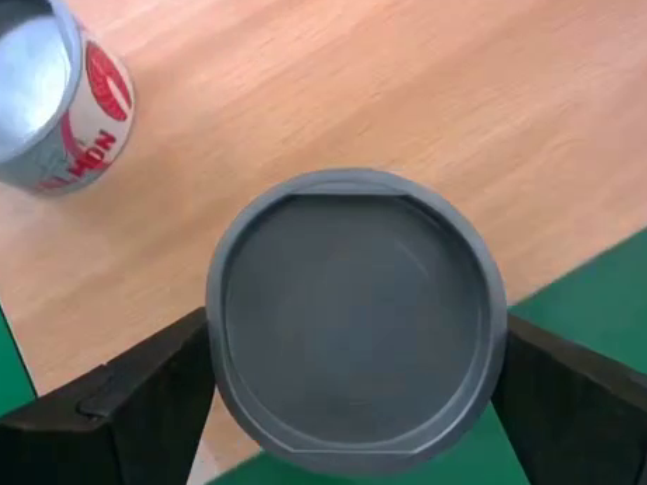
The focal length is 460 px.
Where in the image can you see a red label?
(103,87)

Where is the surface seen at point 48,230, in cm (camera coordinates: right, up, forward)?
(-10.4, 0.5, 16.7)

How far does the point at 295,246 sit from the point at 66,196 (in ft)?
0.383

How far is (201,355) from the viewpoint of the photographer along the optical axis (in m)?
0.090

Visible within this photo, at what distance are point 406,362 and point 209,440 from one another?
87 mm

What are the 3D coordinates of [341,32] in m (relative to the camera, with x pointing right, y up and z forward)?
(0.007, 0.077, 0.167)

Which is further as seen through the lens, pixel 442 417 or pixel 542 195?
pixel 542 195

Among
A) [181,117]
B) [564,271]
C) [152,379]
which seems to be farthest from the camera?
[181,117]

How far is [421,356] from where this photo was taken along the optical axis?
0.097 meters

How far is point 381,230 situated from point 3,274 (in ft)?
0.491

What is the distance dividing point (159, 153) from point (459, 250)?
12.0 centimetres

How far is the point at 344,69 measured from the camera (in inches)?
6.49

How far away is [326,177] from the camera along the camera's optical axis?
9.5cm

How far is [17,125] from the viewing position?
0.143m

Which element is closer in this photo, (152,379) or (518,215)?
(152,379)

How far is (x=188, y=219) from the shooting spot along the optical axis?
6.44 inches

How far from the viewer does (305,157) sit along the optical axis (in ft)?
0.531

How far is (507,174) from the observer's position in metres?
0.153
